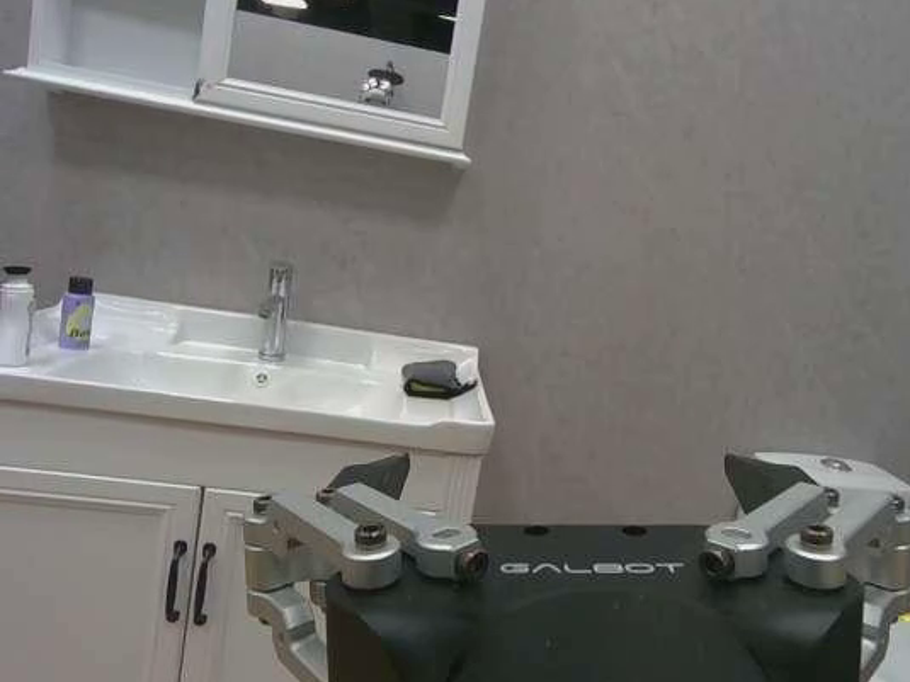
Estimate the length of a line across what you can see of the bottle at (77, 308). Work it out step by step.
True size ≈ 12.4 cm
Edge pixels: (74, 350), (80, 277)
Size in pixels = √((80 - 74)² + (350 - 277)²) = 73 px
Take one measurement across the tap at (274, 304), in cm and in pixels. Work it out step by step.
True size ≈ 18.9 cm
Edge pixels: (268, 359), (279, 263)
Size in pixels = √((279 - 268)² + (359 - 263)²) = 97 px
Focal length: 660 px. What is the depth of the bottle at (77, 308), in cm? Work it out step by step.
Distance from the camera = focal length · true size / size in pixels = 660 · 12.4 / 73 = 112.1 cm
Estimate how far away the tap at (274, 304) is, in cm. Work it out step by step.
Distance from the camera = focal length · true size / size in pixels = 660 · 18.9 / 97 = 128.6 cm
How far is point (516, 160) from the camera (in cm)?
136.8
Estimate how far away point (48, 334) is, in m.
1.133
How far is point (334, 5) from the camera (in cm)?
119.0
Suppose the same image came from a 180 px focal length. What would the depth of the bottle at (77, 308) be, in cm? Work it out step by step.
Distance from the camera = focal length · true size / size in pixels = 180 · 12.4 / 73 = 30.6 cm
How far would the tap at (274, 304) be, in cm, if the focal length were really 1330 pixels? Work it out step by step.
Distance from the camera = focal length · true size / size in pixels = 1330 · 18.9 / 97 = 259.1 cm
